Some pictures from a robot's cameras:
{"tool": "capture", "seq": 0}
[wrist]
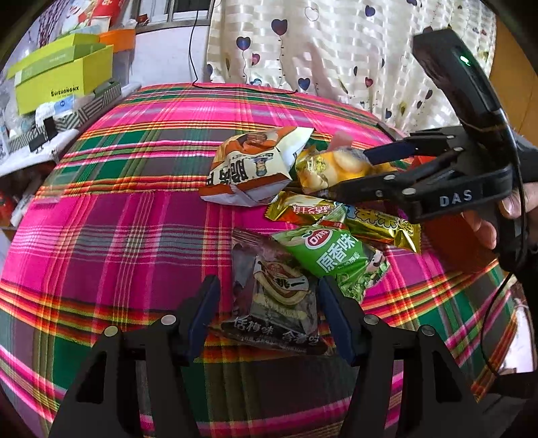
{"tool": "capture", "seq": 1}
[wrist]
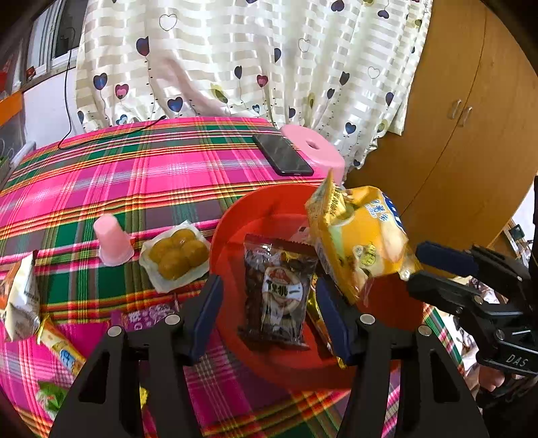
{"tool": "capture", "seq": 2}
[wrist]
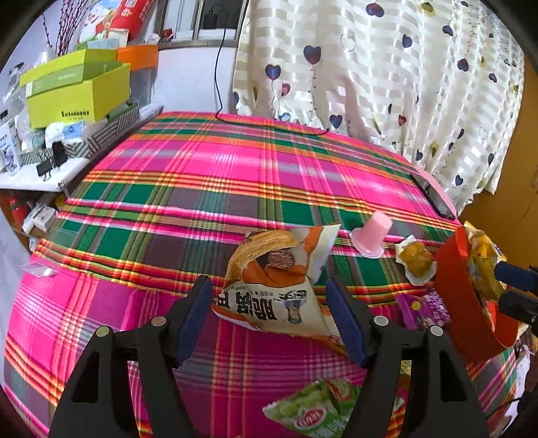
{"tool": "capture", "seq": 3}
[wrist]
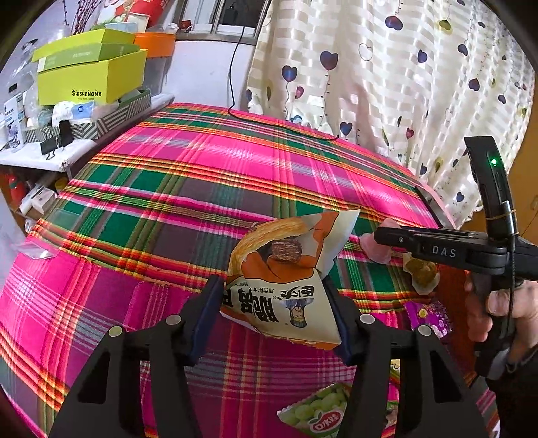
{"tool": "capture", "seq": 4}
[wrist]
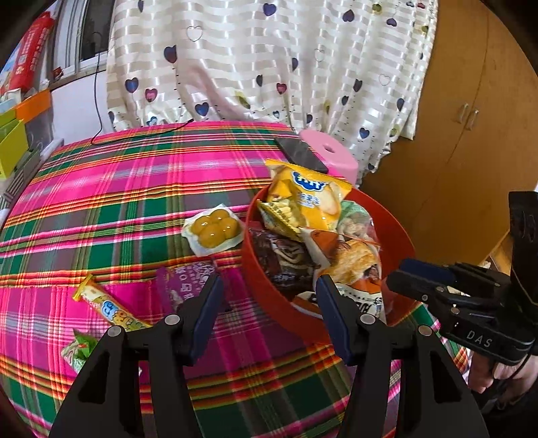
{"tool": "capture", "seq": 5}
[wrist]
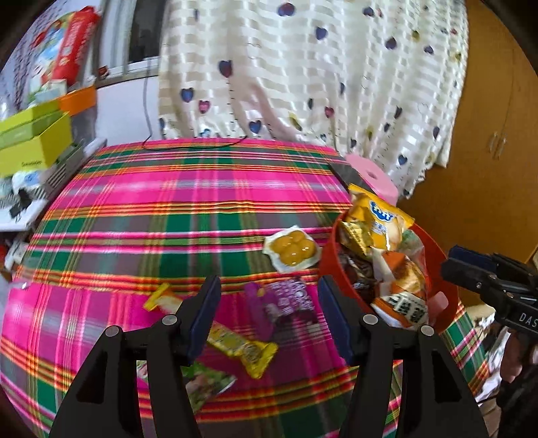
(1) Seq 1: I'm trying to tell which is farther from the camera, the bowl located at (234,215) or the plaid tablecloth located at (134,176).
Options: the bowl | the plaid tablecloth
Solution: the plaid tablecloth
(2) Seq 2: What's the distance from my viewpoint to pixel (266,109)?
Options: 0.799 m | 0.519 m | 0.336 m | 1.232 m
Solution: 0.519 m
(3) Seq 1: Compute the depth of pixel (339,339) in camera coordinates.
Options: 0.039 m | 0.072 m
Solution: 0.072 m
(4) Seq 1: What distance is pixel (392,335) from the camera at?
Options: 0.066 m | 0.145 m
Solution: 0.066 m
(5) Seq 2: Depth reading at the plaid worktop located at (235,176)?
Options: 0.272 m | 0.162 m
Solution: 0.272 m
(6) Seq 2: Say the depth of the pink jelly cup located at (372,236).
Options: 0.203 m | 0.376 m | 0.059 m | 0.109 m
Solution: 0.203 m
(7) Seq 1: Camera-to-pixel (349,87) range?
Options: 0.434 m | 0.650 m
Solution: 0.650 m
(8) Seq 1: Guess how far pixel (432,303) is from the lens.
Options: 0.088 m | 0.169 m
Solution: 0.088 m
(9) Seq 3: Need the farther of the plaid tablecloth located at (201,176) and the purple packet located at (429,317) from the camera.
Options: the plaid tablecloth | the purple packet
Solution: the plaid tablecloth
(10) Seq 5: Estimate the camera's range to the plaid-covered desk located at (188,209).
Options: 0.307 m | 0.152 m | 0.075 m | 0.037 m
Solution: 0.307 m
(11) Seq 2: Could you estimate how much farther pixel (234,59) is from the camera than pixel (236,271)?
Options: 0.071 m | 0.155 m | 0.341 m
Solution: 0.341 m
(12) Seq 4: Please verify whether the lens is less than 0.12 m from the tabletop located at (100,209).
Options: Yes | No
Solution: No
